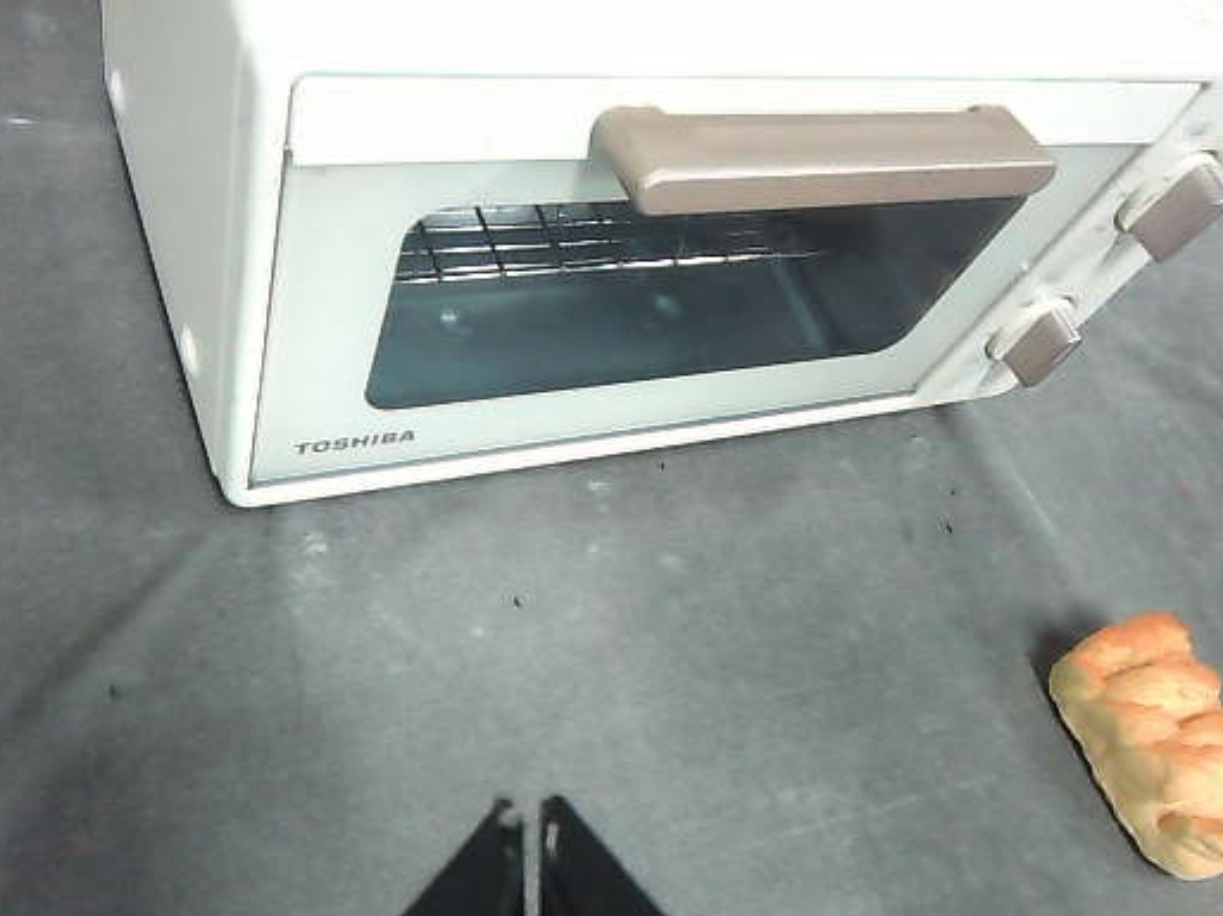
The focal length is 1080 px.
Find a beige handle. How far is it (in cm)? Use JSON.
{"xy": [684, 165], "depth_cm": 25.9}
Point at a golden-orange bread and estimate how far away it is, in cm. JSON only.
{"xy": [1131, 691], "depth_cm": 42.7}
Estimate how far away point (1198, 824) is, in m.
0.400
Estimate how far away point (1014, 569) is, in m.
0.492
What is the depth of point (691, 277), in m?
0.454
